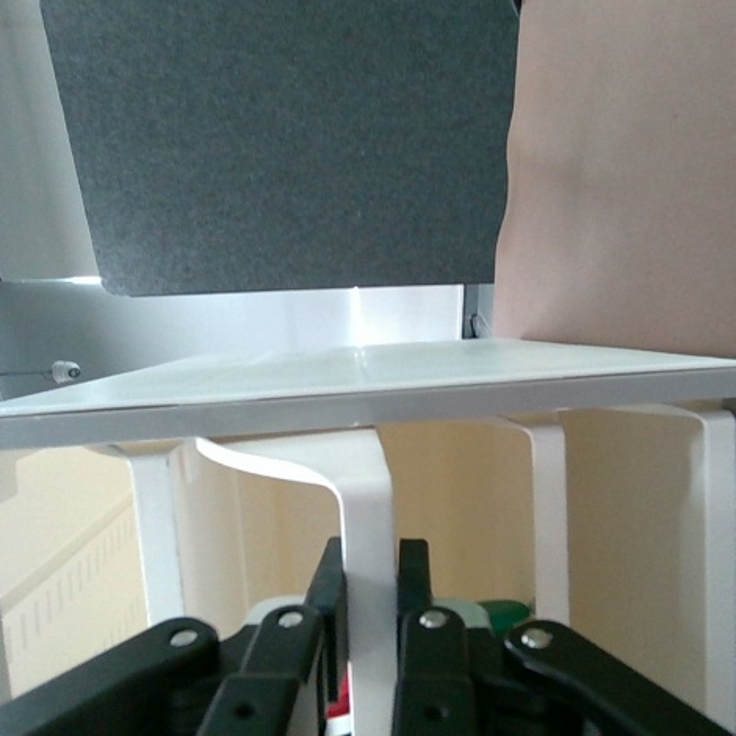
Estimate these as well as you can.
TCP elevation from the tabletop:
6.0 in.
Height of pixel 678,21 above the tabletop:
0.0 in.
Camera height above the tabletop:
6.2 in.
